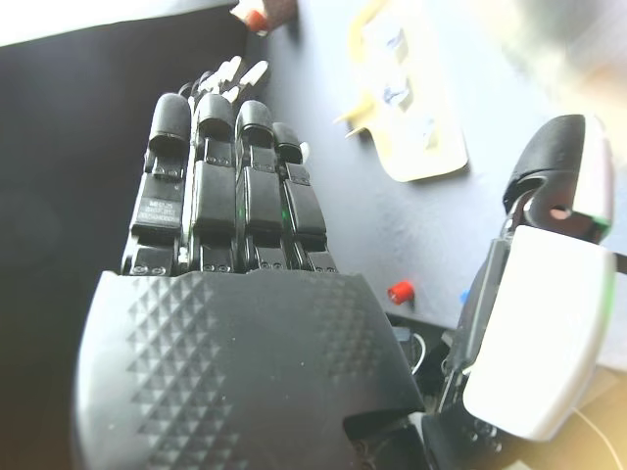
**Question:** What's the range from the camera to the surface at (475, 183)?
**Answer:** 30.7 cm

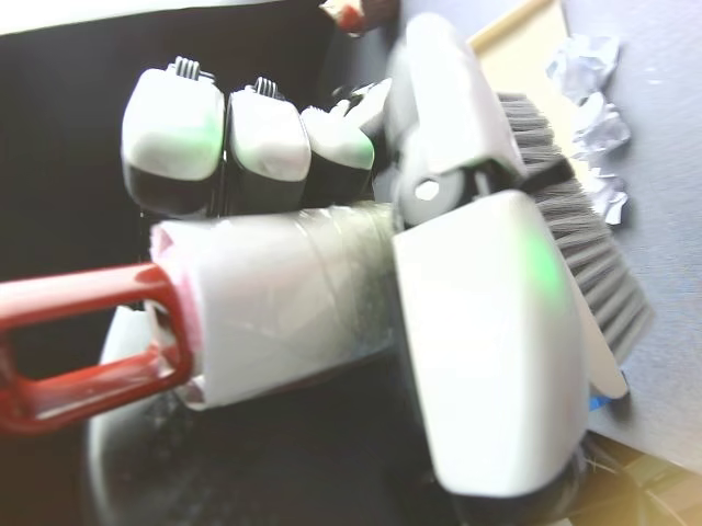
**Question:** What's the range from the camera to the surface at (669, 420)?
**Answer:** 25.6 cm

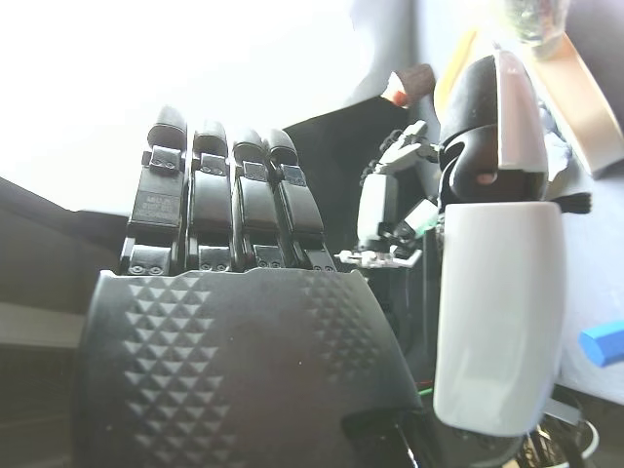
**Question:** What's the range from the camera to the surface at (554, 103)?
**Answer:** 18.7 cm

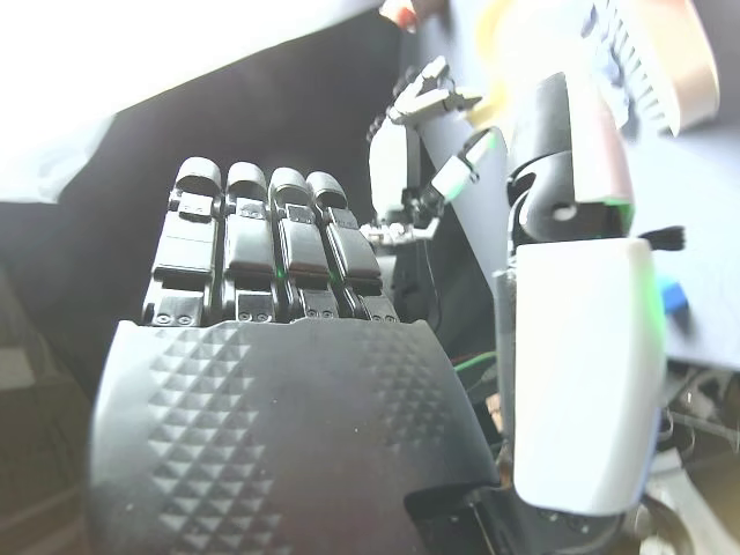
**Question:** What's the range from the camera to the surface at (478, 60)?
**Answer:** 47.9 cm

